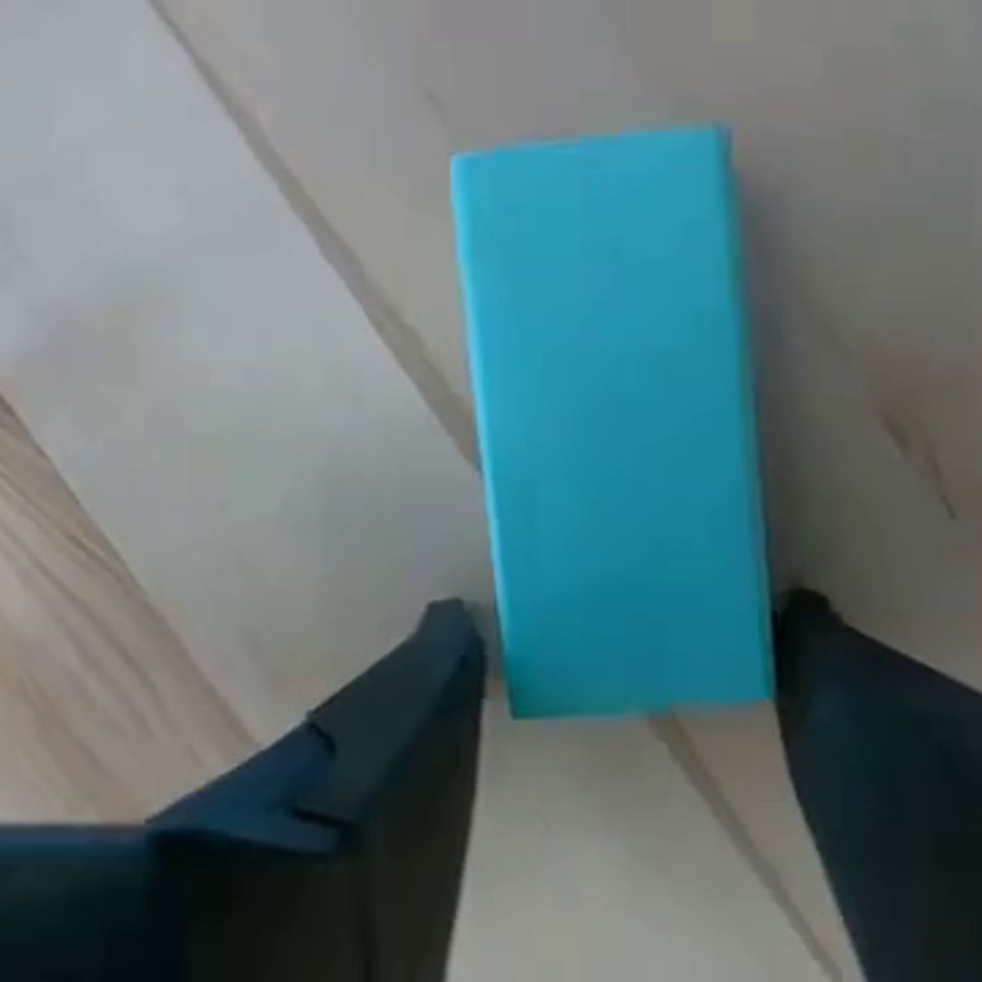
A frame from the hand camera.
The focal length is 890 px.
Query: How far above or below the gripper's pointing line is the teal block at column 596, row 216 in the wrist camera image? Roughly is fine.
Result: Up by 5 cm.
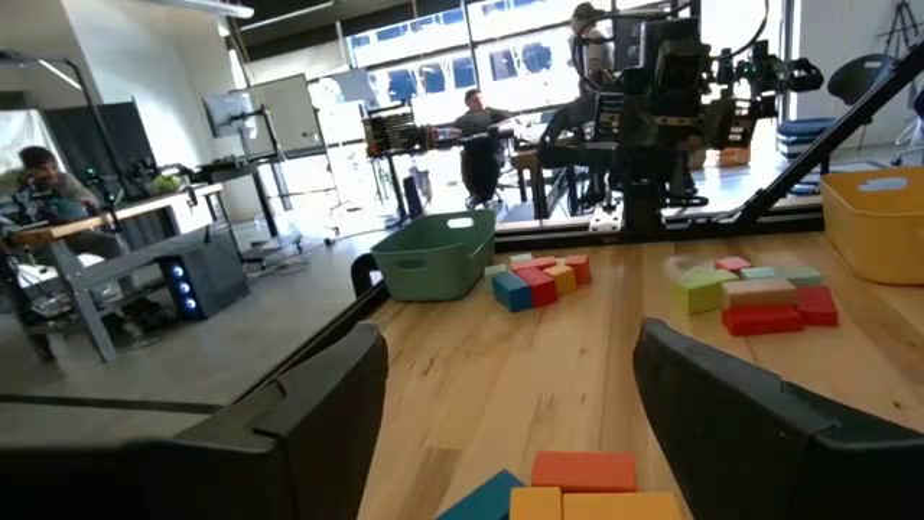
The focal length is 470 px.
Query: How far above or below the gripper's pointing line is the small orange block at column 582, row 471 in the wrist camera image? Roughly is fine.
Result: Down by 16 cm.
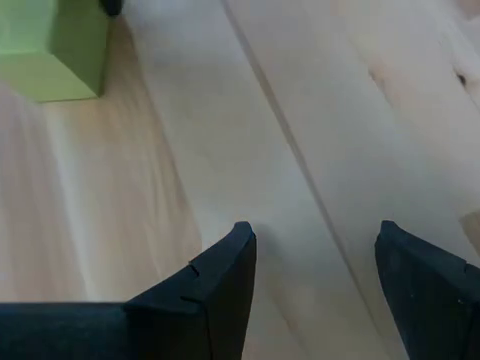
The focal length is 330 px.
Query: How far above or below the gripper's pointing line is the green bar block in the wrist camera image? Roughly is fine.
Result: Up by 6 cm.
